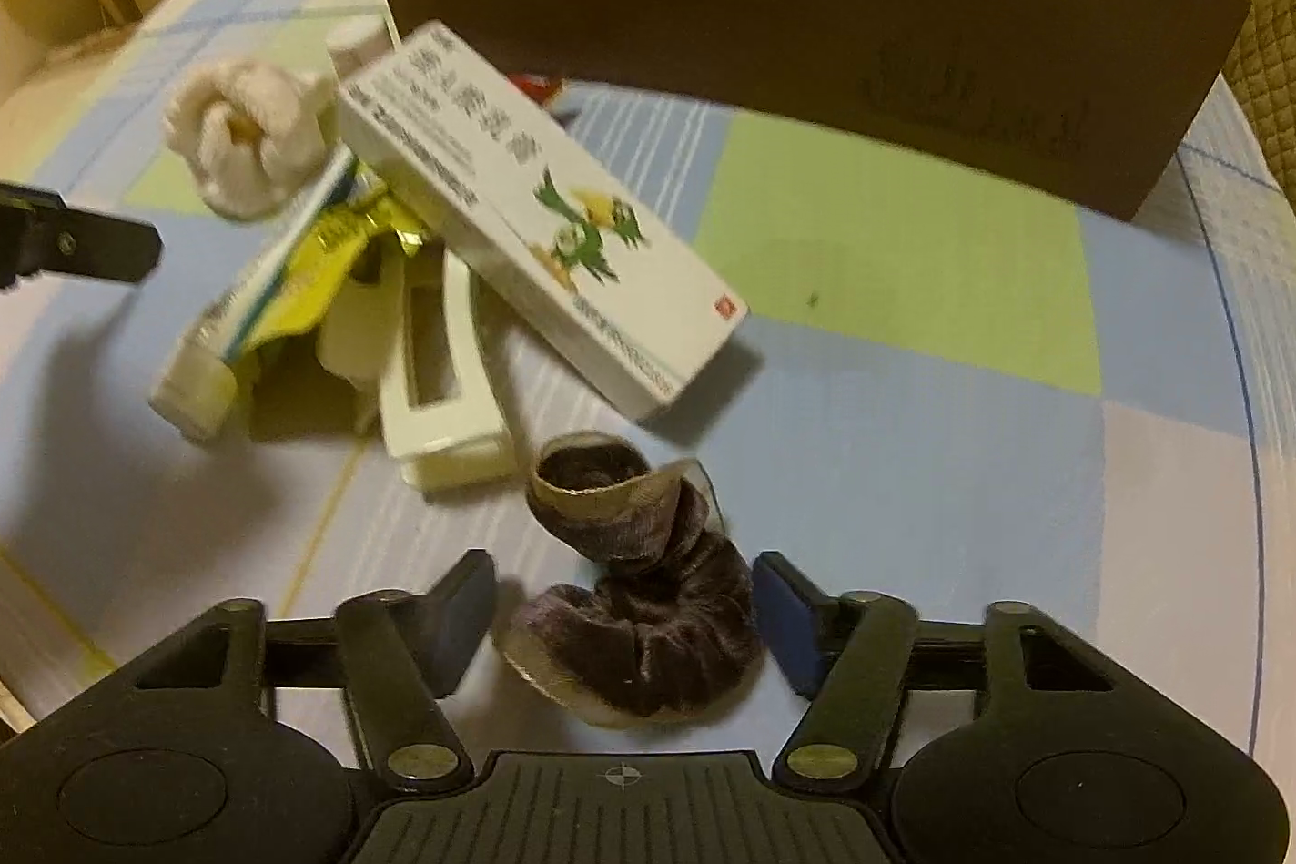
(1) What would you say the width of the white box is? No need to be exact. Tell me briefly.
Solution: Somewhere near 4 cm.
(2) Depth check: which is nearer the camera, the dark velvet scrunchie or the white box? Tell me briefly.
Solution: The dark velvet scrunchie is closer to the camera.
